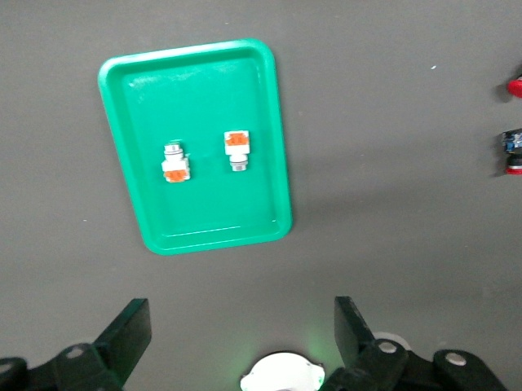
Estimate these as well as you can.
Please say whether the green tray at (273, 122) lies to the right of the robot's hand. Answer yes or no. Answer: yes
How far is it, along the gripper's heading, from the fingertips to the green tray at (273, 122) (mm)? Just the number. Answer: 349
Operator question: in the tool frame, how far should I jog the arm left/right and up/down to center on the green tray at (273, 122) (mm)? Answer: right: 26; up: 153
